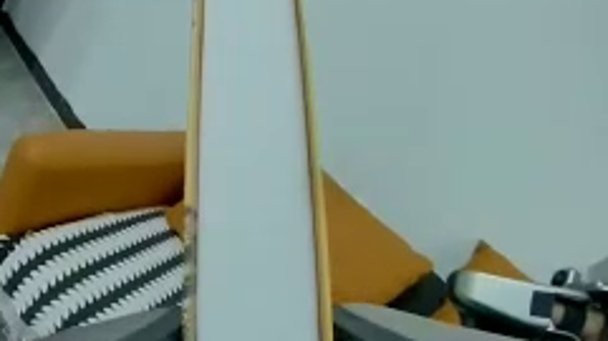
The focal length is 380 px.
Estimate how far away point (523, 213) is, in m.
0.83
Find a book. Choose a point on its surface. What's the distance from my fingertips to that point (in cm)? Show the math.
Where the fingertips would meet: at (277, 302), depth ~ 11.0 cm
Book: at (256, 311), depth ~ 7.9 cm
Ahead = object depth - fingertip depth = 7.9 - 11.0 = -3.1 cm
Right of the fingertips ~ -0.7 cm
Down from the fingertips ~ -1.3 cm
Distance = sqrt(ahead**2 + right**2 + down**2) = sqrt((-3.1)**2 + (-0.7)**2 + (-1.3)**2) = 3.4 cm
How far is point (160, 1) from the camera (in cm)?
134.6
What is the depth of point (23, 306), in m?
0.56
